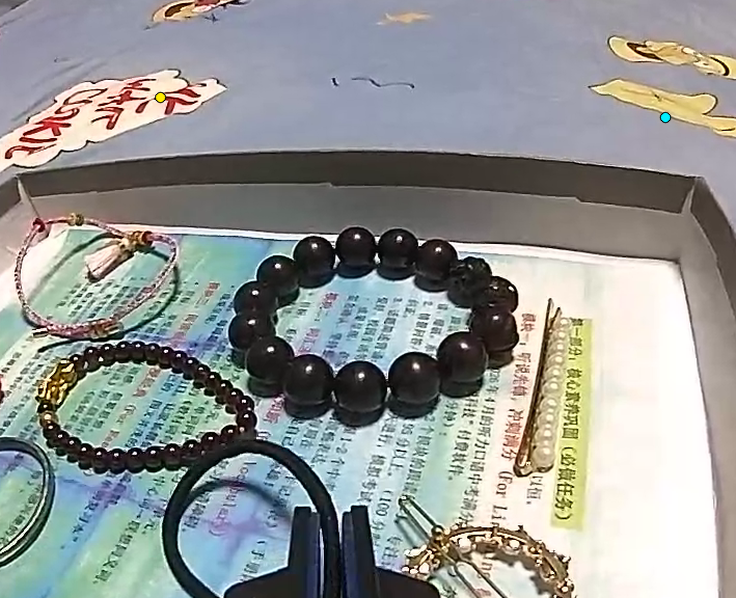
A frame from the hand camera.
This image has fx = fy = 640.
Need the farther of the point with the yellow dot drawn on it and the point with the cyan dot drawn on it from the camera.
point with the yellow dot drawn on it

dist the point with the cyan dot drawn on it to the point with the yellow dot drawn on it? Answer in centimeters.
31.7

